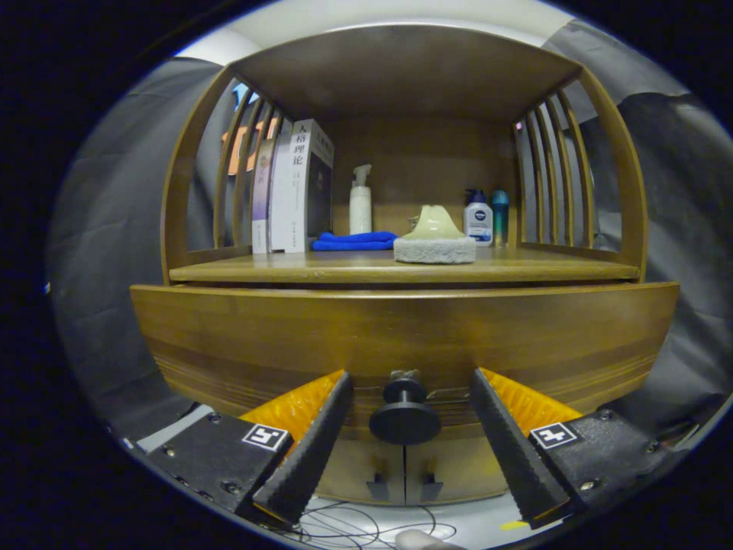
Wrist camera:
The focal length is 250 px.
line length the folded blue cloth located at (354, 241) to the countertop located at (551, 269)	29 centimeters
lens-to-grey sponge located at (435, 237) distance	19 centimeters
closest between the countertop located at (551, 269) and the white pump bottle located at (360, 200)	The countertop
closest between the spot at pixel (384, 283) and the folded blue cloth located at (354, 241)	The spot at pixel (384, 283)
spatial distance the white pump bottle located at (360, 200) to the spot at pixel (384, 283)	35 centimeters
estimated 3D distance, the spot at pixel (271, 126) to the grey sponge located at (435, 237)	44 centimeters
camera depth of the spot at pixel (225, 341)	17 centimeters
